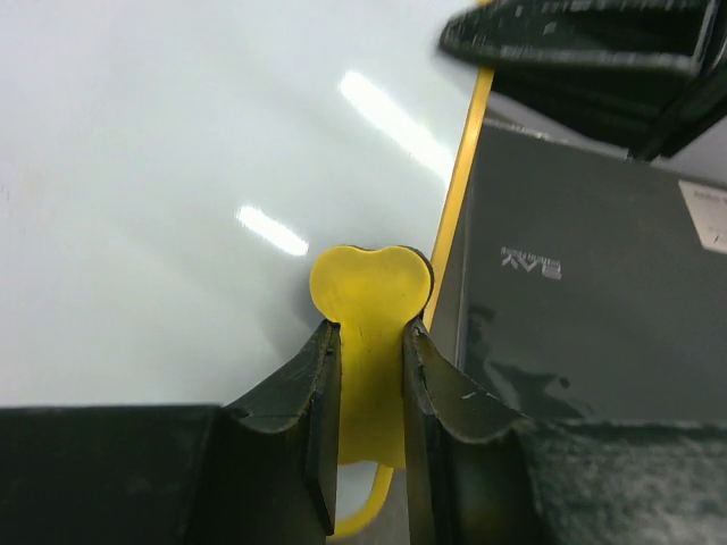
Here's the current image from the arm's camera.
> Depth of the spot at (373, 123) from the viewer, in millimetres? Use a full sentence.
In camera coordinates, the spot at (373, 123) has a depth of 159 mm.
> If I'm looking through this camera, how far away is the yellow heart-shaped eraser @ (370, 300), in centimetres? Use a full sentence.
Measured from the camera, the yellow heart-shaped eraser @ (370, 300) is 13.0 cm away.
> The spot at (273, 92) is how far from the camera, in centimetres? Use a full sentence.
The camera sees the spot at (273, 92) at a depth of 16.0 cm.
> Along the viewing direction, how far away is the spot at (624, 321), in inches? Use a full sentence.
The range from the camera to the spot at (624, 321) is 10.8 in.
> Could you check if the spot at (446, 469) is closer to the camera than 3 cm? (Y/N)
N
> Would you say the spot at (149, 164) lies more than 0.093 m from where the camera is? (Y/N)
Y
